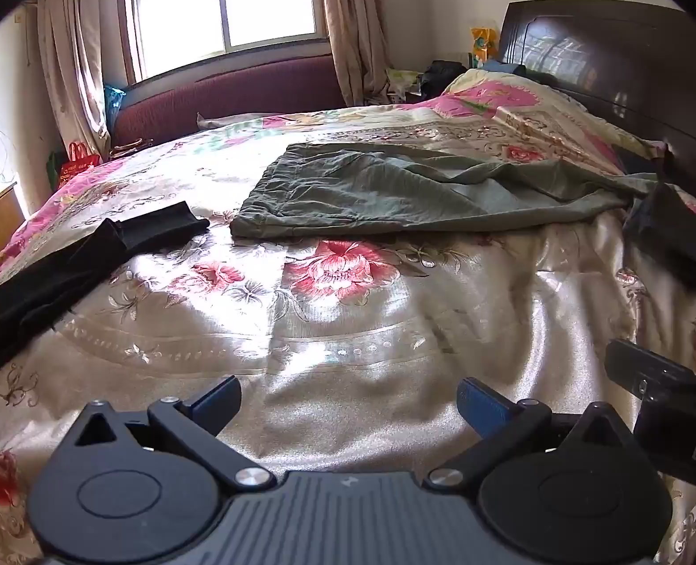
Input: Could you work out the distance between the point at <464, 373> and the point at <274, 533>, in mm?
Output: Approx. 178 millimetres.
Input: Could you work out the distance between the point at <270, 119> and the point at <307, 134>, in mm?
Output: Approx. 406 millimetres.
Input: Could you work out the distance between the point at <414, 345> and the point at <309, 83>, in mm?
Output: Approx. 2100 millimetres.
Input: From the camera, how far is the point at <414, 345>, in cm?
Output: Approx. 21.4 centimetres.
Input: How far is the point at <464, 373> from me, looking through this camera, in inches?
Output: Approx. 7.7 inches.
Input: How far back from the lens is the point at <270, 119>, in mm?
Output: Approx. 1078 millimetres.
